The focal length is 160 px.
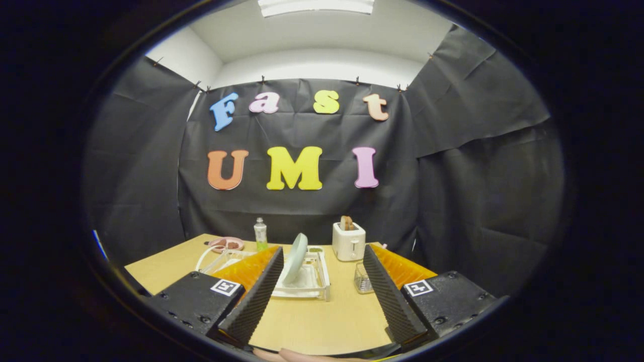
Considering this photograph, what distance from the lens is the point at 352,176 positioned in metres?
1.011

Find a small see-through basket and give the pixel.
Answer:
(362, 284)

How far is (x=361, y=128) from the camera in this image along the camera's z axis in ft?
3.382

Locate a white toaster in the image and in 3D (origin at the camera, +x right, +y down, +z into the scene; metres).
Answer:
[348,242], at (0.094, 0.278, 0.644)

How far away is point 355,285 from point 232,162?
1044 mm

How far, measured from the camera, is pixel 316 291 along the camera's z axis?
354 mm

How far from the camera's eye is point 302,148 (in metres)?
0.997

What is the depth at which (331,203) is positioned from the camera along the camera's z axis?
0.987m

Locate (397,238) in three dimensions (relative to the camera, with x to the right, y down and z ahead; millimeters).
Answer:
(496, 431, 997)

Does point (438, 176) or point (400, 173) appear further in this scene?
point (400, 173)

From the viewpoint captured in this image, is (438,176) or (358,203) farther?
(358,203)

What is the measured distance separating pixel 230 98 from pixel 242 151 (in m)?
0.596

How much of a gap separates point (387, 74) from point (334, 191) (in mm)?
1350

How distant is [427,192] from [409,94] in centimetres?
88.6

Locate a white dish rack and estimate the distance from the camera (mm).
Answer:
[314, 284], 441 mm

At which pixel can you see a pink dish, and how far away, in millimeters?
(226, 244), 678 millimeters

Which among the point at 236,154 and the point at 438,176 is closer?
the point at 438,176

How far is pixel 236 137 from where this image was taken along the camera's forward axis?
95.4cm

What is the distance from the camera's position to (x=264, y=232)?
2.329 feet

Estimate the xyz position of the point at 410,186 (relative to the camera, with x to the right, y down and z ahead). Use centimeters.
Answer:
(57.7, 1.1, 100.8)

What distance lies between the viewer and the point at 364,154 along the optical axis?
102.1 centimetres

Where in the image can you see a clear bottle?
[259,235]

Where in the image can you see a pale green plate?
(295, 257)
